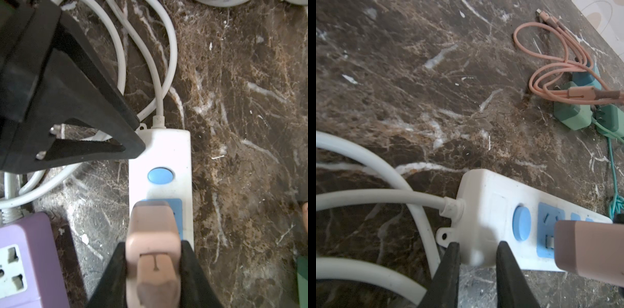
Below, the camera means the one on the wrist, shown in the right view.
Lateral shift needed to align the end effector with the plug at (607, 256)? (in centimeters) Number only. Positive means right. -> +6
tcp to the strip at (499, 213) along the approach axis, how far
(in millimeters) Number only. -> 17
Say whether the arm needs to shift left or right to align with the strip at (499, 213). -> right
